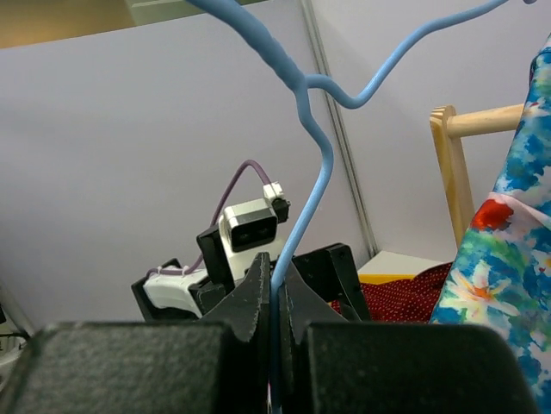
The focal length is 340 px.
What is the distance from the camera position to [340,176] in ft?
3.97

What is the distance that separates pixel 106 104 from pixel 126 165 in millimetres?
140

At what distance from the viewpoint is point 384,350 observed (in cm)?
3.3

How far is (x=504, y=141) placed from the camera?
31.72 inches

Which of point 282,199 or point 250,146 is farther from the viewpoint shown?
point 250,146

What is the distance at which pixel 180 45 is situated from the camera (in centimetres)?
83.8

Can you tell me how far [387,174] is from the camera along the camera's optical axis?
1119mm

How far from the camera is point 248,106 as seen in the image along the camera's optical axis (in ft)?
3.17

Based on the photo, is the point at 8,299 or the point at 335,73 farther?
the point at 335,73

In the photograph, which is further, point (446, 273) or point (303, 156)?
point (303, 156)

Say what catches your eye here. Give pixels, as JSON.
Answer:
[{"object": "blue hanger", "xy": [325, 157]}]

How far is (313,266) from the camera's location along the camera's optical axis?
1.007ft

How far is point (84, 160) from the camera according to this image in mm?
737

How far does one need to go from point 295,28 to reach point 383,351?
1.19 meters

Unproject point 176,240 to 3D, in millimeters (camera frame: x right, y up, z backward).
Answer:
(-264, -76, -874)

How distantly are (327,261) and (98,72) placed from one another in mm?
712

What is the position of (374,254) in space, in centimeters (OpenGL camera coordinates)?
(37.3, -17.3, -132.0)

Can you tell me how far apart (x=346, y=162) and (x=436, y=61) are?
448mm
